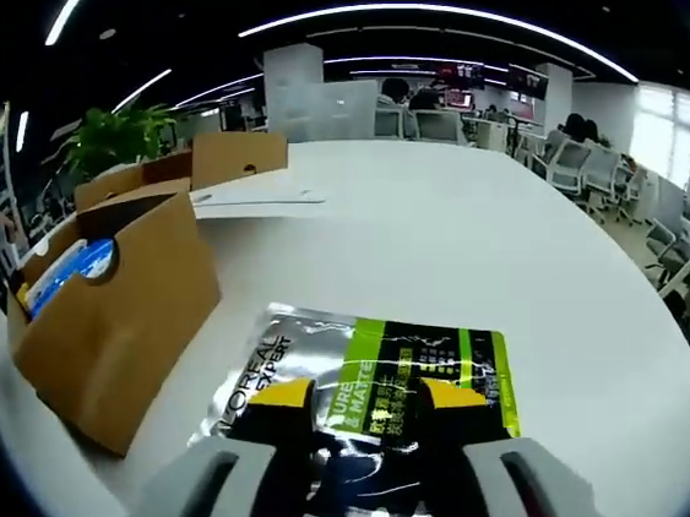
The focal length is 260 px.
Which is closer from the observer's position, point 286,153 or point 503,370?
point 503,370

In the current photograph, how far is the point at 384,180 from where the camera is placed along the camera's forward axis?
1.338 ft

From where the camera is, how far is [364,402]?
113mm

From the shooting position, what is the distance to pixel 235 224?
29.1 centimetres

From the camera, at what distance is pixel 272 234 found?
0.26 meters

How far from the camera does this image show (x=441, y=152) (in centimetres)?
66.8

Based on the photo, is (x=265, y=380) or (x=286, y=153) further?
(x=286, y=153)

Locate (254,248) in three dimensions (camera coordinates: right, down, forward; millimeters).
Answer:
(-89, -10, 242)

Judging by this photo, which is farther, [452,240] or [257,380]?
[452,240]

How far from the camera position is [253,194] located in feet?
1.27

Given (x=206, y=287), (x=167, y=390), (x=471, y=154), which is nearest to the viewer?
(x=167, y=390)

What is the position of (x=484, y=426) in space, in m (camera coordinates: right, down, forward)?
(0.046, 0.056, 0.063)

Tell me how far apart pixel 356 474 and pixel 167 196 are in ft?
0.65

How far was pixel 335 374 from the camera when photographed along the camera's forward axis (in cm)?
12.8

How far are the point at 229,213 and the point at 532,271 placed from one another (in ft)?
1.18

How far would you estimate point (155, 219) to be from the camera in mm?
117

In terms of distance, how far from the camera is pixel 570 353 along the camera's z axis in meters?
0.11

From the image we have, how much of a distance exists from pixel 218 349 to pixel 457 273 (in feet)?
0.60

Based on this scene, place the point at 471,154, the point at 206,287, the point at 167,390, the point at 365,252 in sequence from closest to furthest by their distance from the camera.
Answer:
the point at 167,390, the point at 206,287, the point at 365,252, the point at 471,154

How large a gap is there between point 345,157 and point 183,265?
20.40 inches

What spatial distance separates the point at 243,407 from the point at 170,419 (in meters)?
0.05

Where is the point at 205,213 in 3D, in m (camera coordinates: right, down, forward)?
(-0.203, -0.066, 0.332)

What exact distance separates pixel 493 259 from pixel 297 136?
3.169ft
